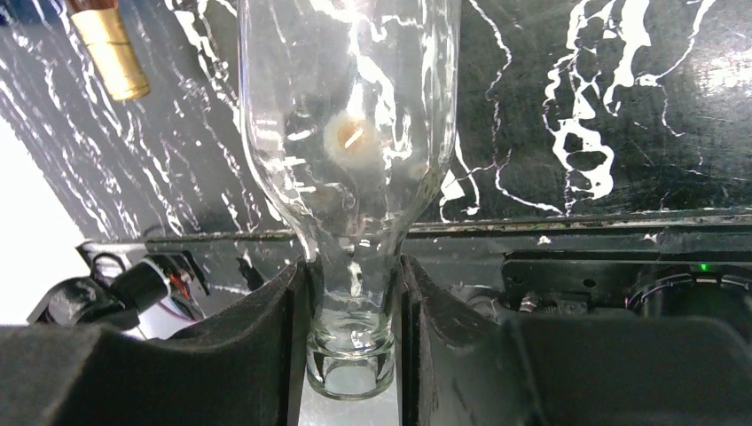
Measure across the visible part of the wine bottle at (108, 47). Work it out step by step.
Physical span ≈ 2.9 cm
Edges: (91, 54), (129, 39)
Span in pixels = sqrt((129 - 91)^2 + (54 - 39)^2) = 41 px
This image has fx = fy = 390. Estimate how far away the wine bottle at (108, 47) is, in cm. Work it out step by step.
Depth = focal length * physical span / span in pixels = 390 * 2.9 / 41 = 27.6 cm
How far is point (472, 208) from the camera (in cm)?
23.8
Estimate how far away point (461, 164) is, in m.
0.228
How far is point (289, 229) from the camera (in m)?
0.353
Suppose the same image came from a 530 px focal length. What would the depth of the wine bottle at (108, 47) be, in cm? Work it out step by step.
Depth = focal length * physical span / span in pixels = 530 * 2.9 / 41 = 37.5 cm
